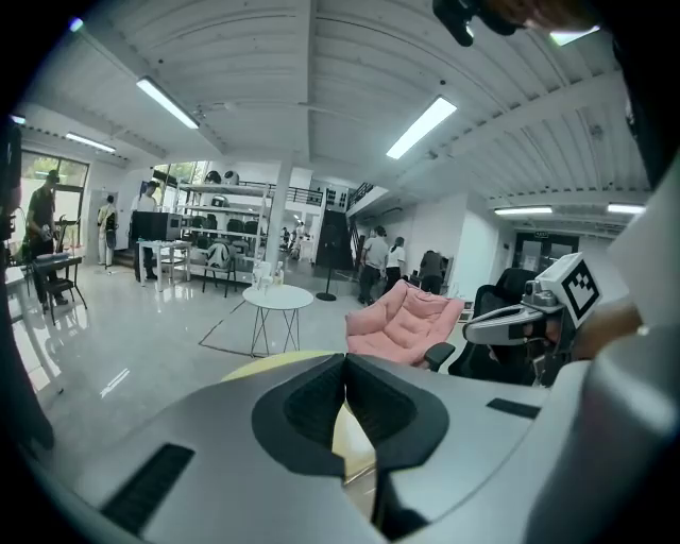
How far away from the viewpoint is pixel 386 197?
371.4cm

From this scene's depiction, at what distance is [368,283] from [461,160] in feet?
8.92

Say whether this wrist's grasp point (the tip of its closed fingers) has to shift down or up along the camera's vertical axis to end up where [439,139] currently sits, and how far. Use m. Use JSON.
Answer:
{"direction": "up", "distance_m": 1.939}

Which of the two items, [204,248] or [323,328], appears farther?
[204,248]

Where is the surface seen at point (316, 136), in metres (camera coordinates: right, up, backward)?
(-0.434, 2.313, -2.214)

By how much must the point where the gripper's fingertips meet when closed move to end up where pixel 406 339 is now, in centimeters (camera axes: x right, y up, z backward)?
(50.5, -47.6, -106.4)

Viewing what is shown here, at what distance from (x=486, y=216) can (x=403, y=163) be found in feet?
7.20

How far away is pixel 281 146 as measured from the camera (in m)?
2.56

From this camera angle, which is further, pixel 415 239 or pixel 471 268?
pixel 415 239

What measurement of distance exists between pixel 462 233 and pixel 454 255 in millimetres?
477

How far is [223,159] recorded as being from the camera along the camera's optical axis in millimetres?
2665

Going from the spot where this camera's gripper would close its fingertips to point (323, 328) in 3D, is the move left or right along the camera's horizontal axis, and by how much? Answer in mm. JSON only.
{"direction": "left", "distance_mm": 244}

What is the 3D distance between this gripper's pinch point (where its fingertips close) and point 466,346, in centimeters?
98.0

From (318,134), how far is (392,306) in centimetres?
283.7

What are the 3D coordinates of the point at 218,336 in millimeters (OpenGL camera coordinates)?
(-1250, -642, -1330)

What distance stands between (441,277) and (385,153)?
248.5 cm

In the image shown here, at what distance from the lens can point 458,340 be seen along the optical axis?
2.10 m

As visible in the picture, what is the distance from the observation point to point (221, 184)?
2.33m

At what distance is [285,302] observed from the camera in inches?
38.70

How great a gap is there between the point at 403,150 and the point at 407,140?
0.643 ft

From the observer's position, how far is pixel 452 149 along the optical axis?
1.66 m

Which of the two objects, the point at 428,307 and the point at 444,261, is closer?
the point at 428,307

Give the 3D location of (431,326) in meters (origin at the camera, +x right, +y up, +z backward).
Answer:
(0.687, -0.411, -1.099)

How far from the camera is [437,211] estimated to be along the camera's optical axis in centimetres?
333.7

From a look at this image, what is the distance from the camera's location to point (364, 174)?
3089 millimetres

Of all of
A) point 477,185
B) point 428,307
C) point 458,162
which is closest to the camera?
point 428,307

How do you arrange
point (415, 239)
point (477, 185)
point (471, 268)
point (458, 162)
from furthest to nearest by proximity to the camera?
point (415, 239), point (471, 268), point (477, 185), point (458, 162)
